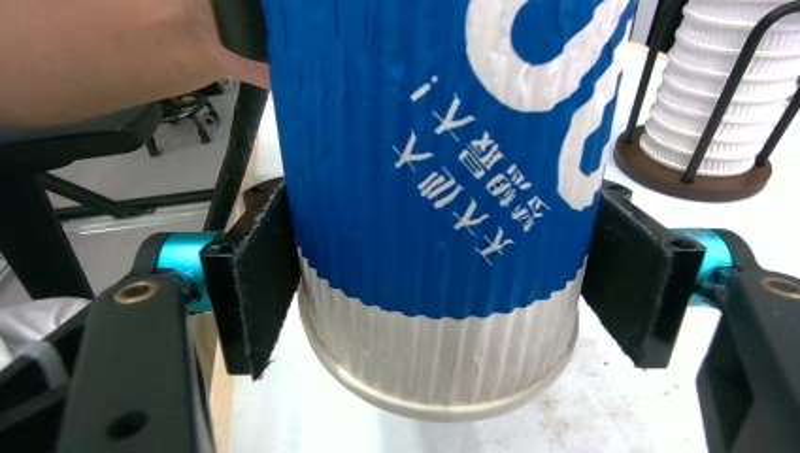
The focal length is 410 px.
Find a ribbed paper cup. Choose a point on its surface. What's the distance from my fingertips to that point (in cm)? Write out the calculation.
Where the fingertips would meet: at (432, 249), depth: about 11.2 cm
Ribbed paper cup: at (446, 99), depth: about 6.0 cm
Forward = object depth - fingertip depth = 6.0 - 11.2 = -5.2 cm
Right of the fingertips: about -0.2 cm
Down from the fingertips: about -2.5 cm
Distance = sqrt(forward^2 + right^2 + down^2) = sqrt((-5.2)^2 + (-0.2)^2 + (-2.5)^2) = 5.8 cm
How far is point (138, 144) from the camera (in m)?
0.35
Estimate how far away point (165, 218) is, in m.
1.42
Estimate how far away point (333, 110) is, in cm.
6.5
